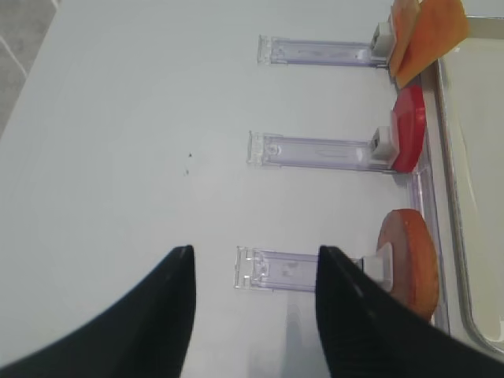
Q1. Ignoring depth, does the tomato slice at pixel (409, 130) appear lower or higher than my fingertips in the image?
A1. Higher

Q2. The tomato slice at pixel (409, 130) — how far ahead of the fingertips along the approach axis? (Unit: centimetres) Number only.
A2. 22.8

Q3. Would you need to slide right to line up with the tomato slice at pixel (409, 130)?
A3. Yep

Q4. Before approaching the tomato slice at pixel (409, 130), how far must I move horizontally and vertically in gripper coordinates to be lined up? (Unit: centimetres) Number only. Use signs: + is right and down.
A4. (14.0, 2.1)

